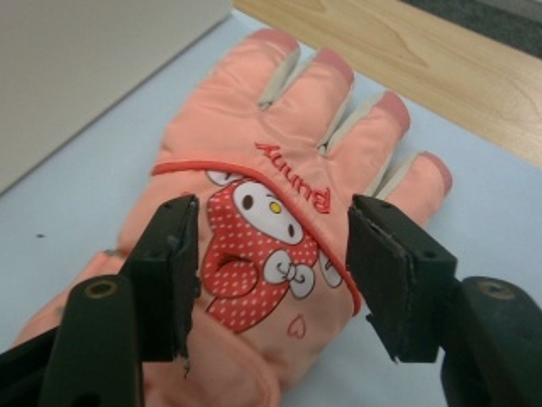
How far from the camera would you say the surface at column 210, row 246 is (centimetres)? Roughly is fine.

9cm

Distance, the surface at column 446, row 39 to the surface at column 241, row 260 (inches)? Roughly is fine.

9in

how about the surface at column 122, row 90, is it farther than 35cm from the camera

no

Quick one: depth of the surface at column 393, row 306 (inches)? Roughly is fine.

3in

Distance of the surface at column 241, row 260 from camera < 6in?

yes

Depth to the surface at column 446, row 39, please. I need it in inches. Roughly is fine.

10in

